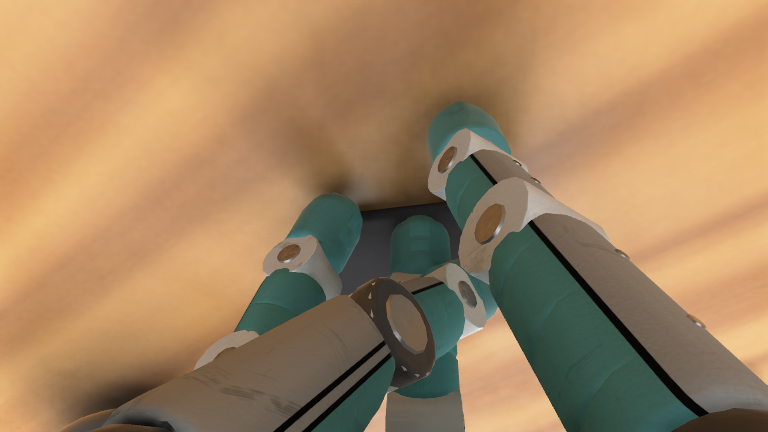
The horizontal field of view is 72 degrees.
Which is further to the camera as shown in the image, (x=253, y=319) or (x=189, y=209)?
(x=189, y=209)

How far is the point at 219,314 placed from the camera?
0.203 meters

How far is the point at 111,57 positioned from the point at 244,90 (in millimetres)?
34

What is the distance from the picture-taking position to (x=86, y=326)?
0.207 m

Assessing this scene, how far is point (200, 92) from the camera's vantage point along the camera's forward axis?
141mm

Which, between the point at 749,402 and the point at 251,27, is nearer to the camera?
the point at 749,402

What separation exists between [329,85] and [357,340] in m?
0.086

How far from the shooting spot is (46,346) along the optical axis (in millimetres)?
215

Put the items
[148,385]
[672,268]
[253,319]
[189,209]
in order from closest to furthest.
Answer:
[253,319]
[189,209]
[672,268]
[148,385]

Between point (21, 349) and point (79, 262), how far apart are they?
66 millimetres

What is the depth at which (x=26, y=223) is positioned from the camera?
171 mm

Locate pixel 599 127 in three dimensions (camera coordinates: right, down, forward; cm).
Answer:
(6.2, -2.5, 15.1)

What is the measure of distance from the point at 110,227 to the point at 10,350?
0.305 feet

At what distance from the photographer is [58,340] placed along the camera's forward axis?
0.212 metres

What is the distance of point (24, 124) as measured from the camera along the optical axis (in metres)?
0.147

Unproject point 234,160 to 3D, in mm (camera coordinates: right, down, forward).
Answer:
(-44, -16, 156)

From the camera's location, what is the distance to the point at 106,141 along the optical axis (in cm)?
15.1

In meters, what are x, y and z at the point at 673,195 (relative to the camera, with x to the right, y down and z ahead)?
(0.092, -0.007, 0.168)

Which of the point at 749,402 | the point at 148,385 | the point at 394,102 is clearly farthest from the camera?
the point at 148,385

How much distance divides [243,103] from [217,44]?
1.7cm

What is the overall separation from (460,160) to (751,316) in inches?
6.78

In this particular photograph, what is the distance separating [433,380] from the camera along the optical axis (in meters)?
0.124

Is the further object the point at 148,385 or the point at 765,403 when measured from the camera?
the point at 148,385
